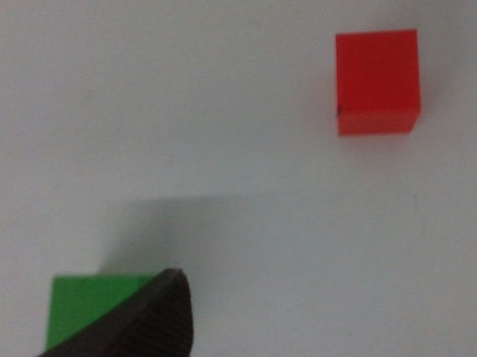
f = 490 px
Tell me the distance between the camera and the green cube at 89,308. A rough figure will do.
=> About 270 mm
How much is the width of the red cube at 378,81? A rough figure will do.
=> About 49 mm
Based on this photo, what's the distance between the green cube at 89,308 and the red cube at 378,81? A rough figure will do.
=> About 207 mm
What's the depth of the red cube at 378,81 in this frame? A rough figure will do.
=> About 289 mm
